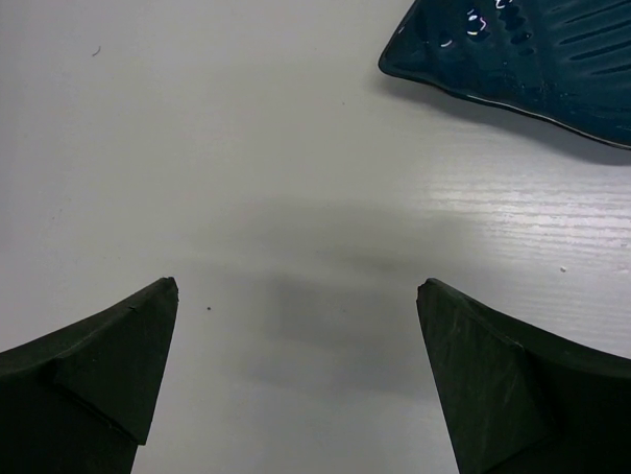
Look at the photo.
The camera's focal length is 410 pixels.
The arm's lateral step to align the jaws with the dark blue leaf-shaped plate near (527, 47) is 0.114m right.
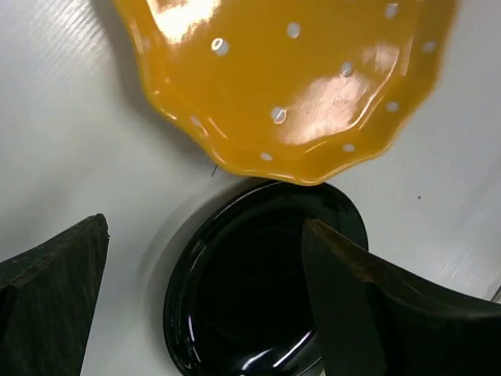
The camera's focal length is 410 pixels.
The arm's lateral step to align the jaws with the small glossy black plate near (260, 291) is 0.031m right.
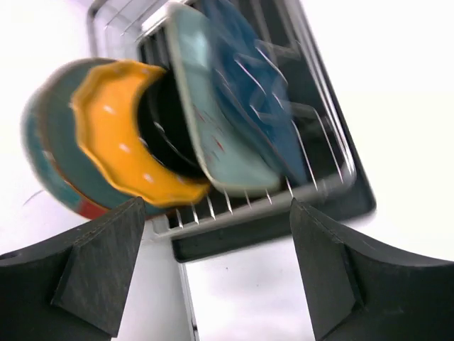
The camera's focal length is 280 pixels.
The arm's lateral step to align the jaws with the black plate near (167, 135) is 0.061m left.
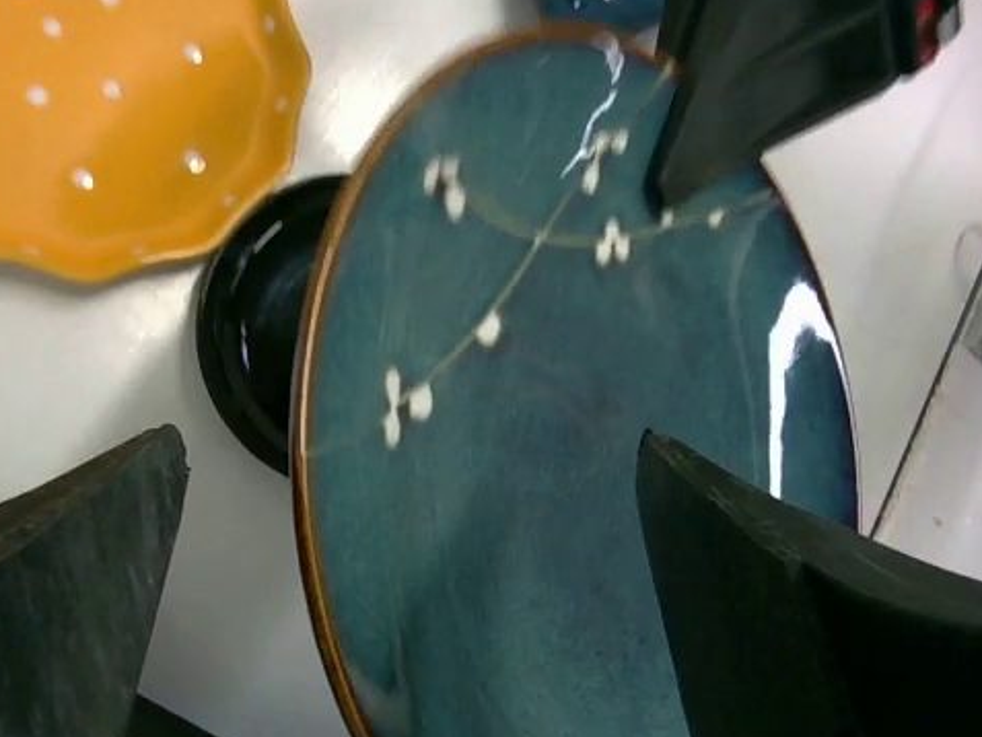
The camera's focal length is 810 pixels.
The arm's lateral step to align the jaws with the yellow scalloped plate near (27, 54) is 0.168m left.
